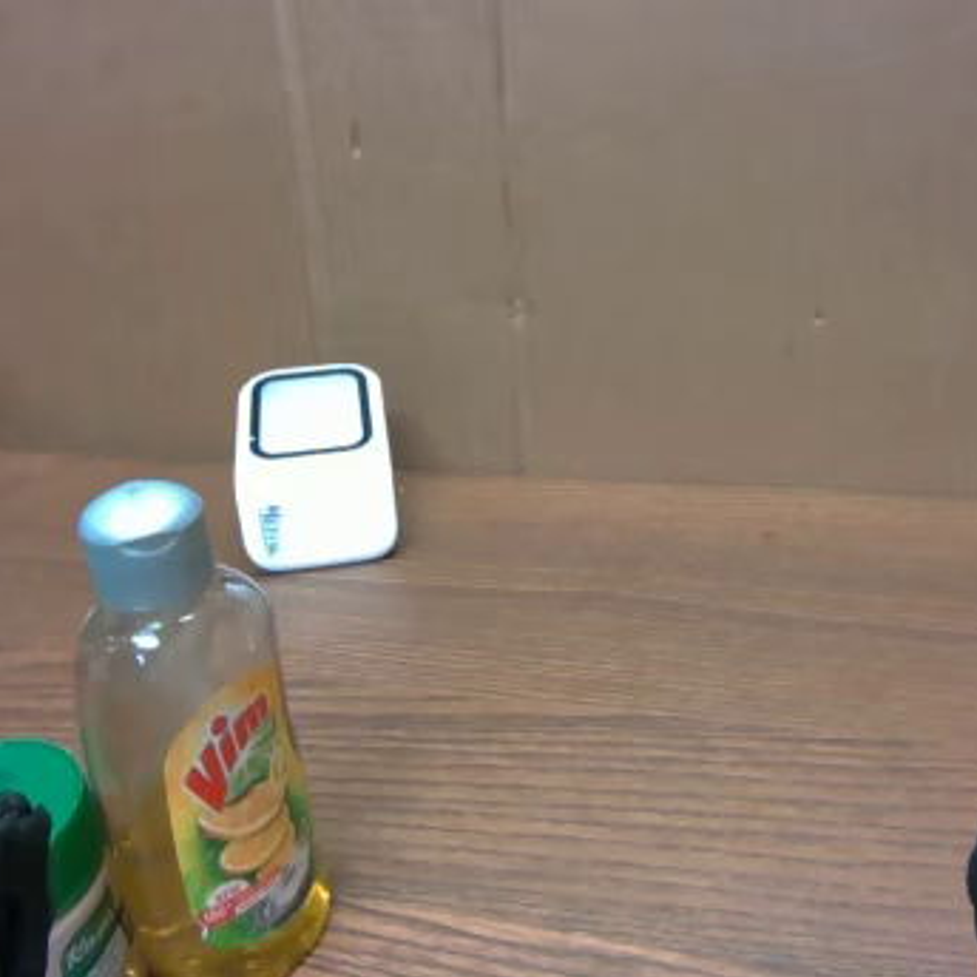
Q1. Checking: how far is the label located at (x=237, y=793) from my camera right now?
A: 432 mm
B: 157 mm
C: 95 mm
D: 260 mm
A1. D: 260 mm

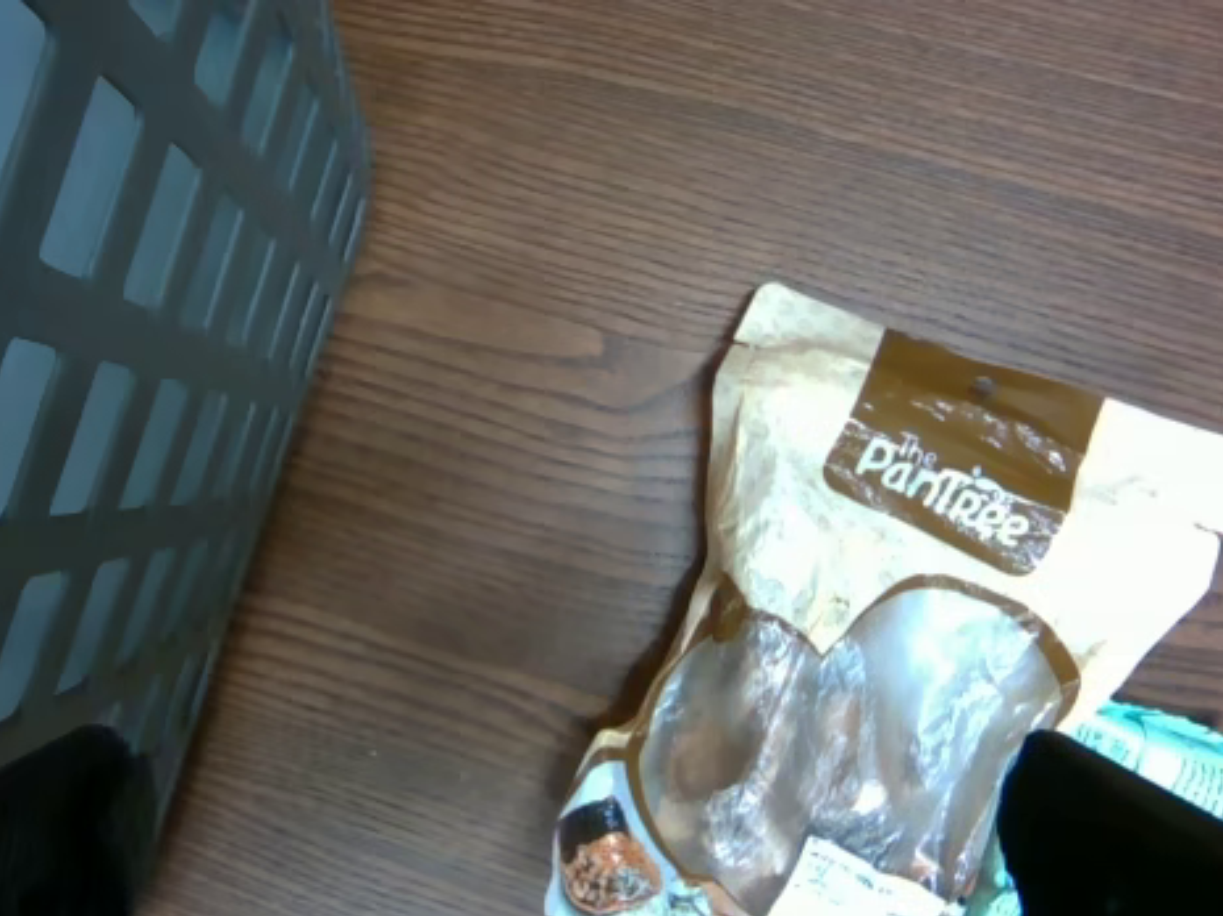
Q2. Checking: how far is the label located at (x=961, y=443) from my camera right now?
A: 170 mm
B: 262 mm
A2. B: 262 mm

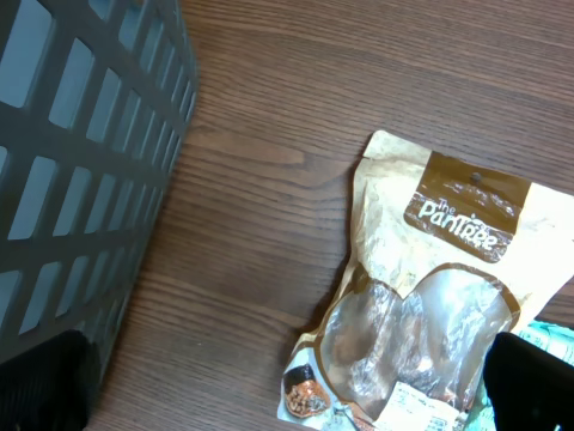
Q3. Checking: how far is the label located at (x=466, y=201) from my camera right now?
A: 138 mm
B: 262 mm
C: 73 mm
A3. B: 262 mm

